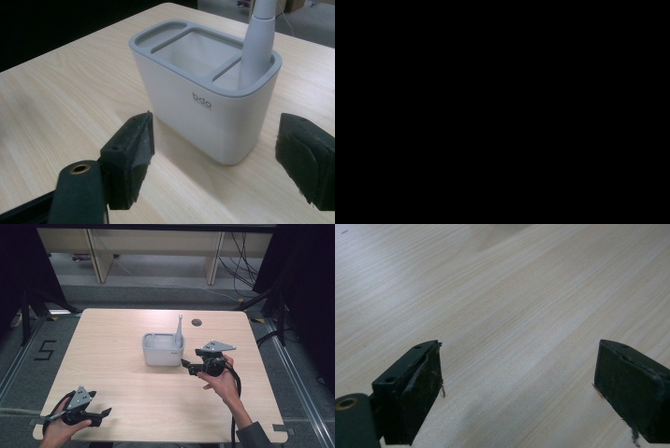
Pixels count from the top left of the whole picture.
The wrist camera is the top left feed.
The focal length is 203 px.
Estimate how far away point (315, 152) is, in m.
0.07
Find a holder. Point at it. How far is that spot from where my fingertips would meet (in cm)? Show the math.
Where the fingertips would meet: at (212, 123), depth ~ 11.2 cm
Holder: at (200, 106), depth ~ 17.6 cm
Ahead = object depth - fingertip depth = 17.6 - 11.2 = 6.4 cm
Right of the fingertips ~ -0.6 cm
Down from the fingertips ~ -1.1 cm
Total distance = sqrt(ahead**2 + right**2 + down**2) = sqrt(6.4**2 + (-0.6)**2 + (-1.1)**2) = 6.5 cm
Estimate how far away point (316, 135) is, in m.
0.07
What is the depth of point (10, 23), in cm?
63.9
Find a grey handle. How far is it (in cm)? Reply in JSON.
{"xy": [257, 45], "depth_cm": 15.3}
